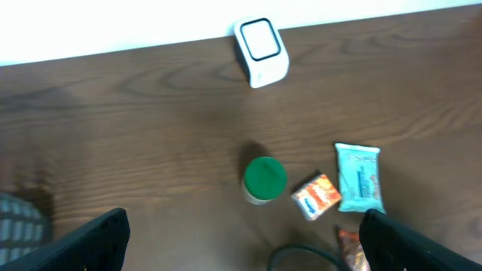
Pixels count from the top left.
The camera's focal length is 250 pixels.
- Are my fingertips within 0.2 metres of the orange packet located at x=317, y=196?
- no
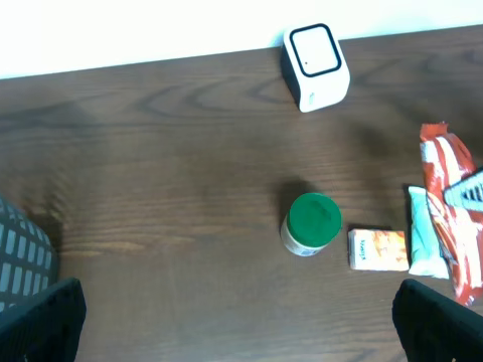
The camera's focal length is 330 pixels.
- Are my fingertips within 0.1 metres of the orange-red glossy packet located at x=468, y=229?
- no
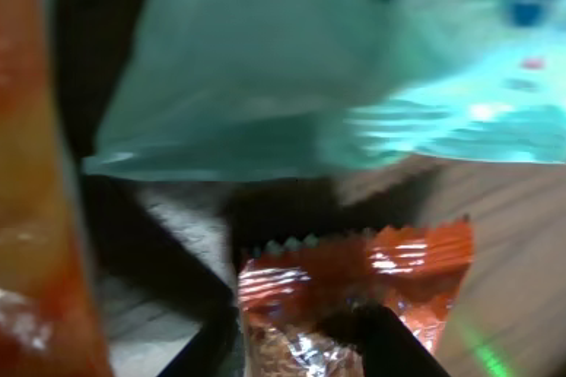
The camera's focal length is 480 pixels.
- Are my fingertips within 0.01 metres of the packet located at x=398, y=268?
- no
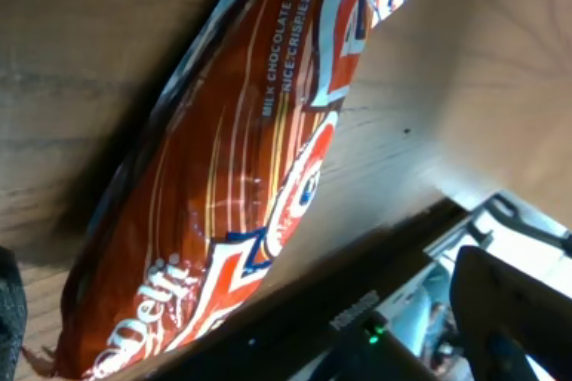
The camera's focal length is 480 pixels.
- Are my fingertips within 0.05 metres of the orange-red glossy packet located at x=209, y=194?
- yes
